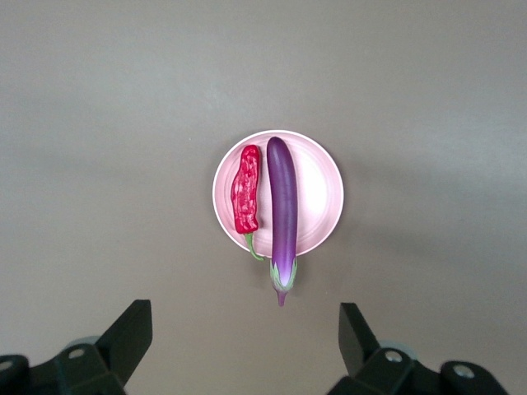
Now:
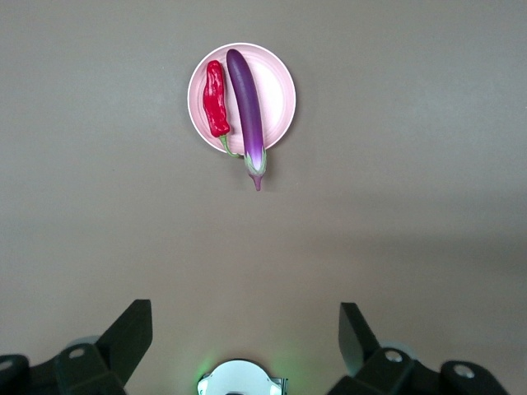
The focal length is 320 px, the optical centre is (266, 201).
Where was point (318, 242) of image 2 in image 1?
[341, 359]
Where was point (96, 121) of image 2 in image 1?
[106, 188]
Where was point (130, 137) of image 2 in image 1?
[142, 211]
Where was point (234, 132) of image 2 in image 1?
[262, 225]
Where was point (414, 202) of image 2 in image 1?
[463, 335]
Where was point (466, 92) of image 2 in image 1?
out of view
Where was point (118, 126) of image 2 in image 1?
[129, 197]
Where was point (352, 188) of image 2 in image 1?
[392, 309]
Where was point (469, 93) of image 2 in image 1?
out of view
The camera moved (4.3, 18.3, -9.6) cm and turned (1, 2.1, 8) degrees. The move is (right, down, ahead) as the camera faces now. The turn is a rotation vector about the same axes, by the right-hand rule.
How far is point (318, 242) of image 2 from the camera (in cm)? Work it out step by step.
In image 1: (341, 359)
Lens distortion: small
With the camera's turn undone = (341, 359) rotated by (-1, -2.1, -8) degrees = (351, 353)
Disparity in y = 353 − 242 = 111 px
Pixels from centre = 353 − 201 = 152 px
Depth = (focal length × move down − pixels from centre × move ahead) ÷ disparity = (320 × 18.3 − 152 × (-9.6)) ÷ 111 = (5856 − (-1459.2)) ÷ 111 = 7315.2 ÷ 111 = 65.9 cm
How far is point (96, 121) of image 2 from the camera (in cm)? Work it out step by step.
In image 1: (106, 188)
Lens distortion: small
With the camera's turn undone = (106, 188) rotated by (-1, -2.1, -8) degrees = (91, 217)
Disparity in y = 217 − 121 = 96 px
Pixels from centre = 217 − 201 = 16 px
Depth = (focal length × move down − pixels from centre × move ahead) ÷ disparity = (320 × 18.3 − 16 × (-9.6)) ÷ 96 = (5856 − (-153.6)) ÷ 96 = 6009.6 ÷ 96 = 62.6 cm
